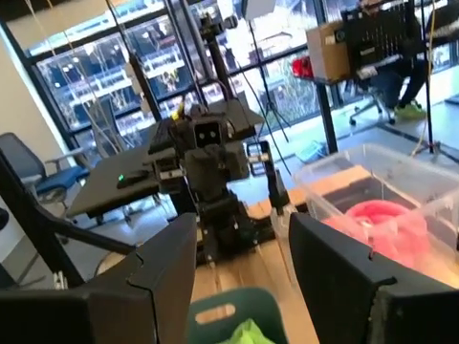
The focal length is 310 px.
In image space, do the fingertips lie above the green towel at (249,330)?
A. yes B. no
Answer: A
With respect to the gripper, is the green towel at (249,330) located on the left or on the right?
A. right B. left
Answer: A
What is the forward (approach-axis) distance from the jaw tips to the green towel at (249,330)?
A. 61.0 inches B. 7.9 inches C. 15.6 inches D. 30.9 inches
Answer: B
